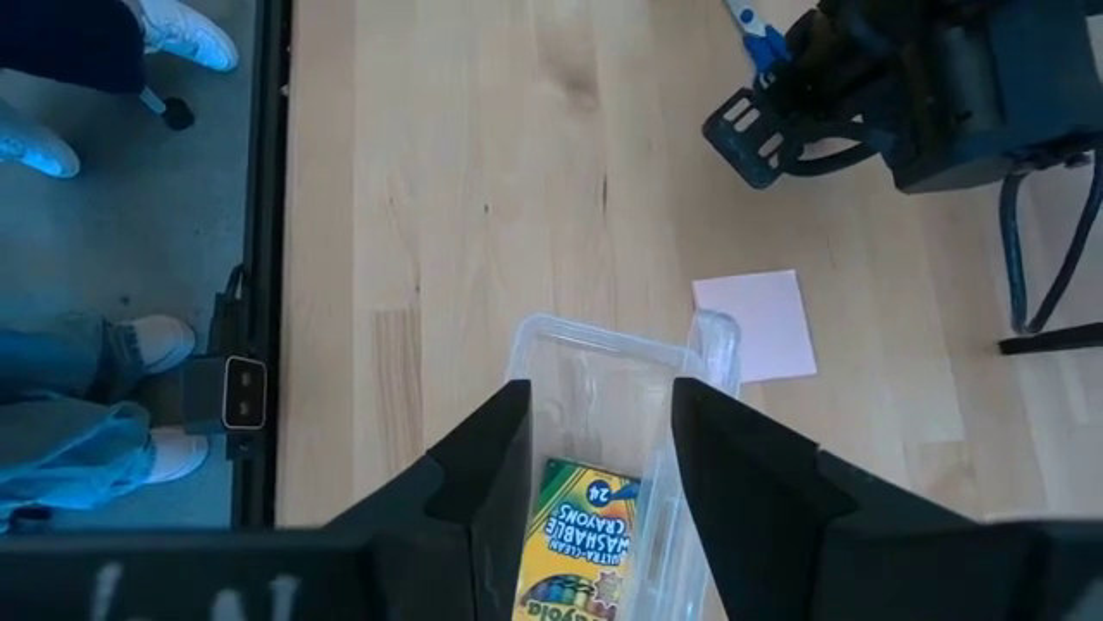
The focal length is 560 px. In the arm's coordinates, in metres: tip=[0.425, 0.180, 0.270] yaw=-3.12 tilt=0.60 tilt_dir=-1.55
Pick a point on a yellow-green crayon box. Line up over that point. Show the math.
Yellow-green crayon box: pixel (573, 580)
Where the gripper would land: (563, 438)
Gap right in the picture ≈ 0.005 m
Gap up in the picture ≈ -0.083 m
Picture right, in the arm's axes = (cos(yaw), sin(yaw)) = (cos(-3.12), sin(-3.12)) = (-1.000, -0.022)
Picture up, in the arm's axes = (-sin(yaw), cos(yaw)) = (0.022, -1.000)
Move = gap right × picture right + gap up × picture up = 0.005 × (-1.000, -0.022) + (-0.083) × (0.022, -1.000) = (-0.007, 0.083) m
Goal = tip + move = (0.425, 0.180) + (-0.007, 0.083) = (0.418, 0.263) m
Distance to move = √((-0.007)² + 0.083²) = 0.083 m
Lined up before the move (within 0.02 m)? 0.083 ≥ 0.02, so no
